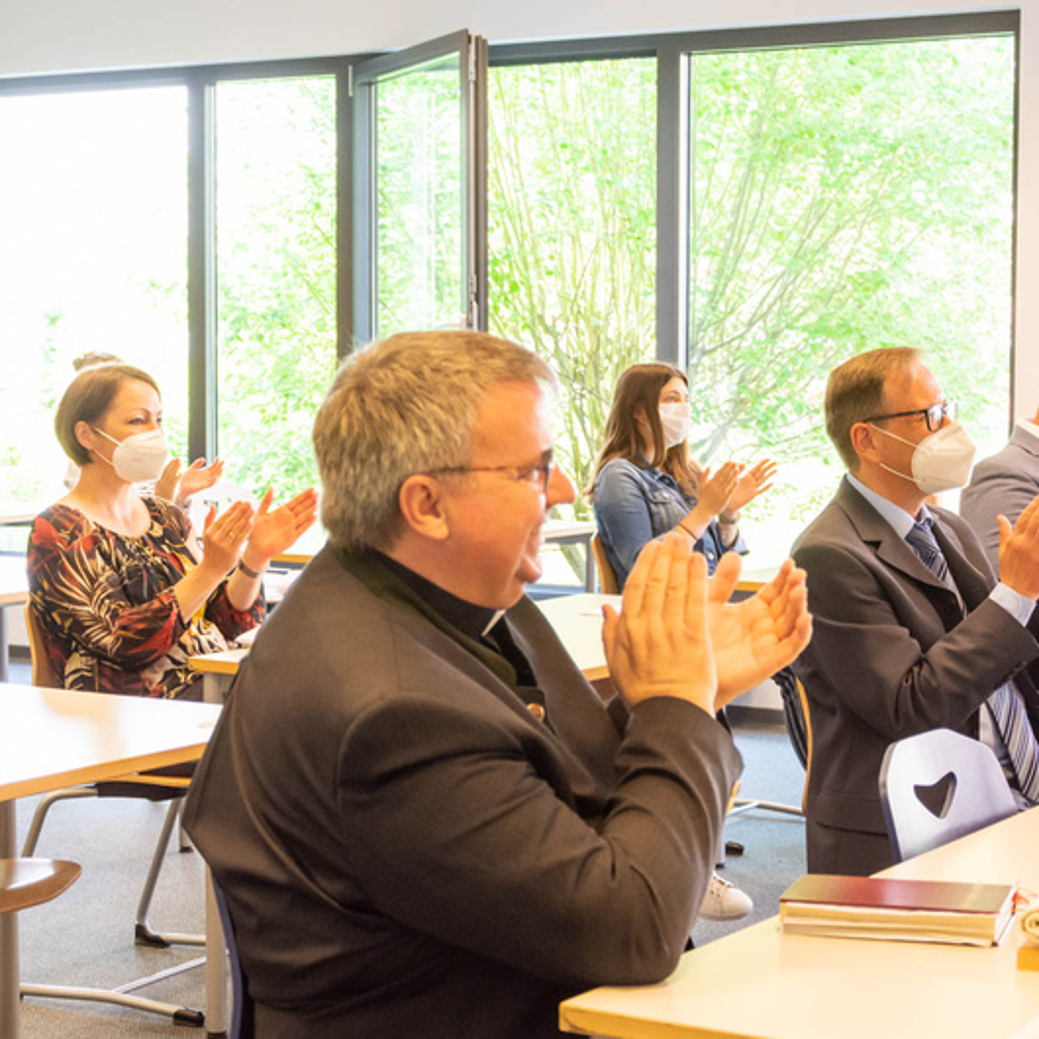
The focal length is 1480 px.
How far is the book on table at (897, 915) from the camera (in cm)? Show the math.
Edges: (780, 901), (1013, 915)
Actual size ~ 23.1 cm
Apparent size = sqrt((1013 - 780)**2 + (915 - 901)**2) = 233 px
Distance = focal length * actual size / apparent size = 1480 * 23.1 / 233 = 146.7 cm
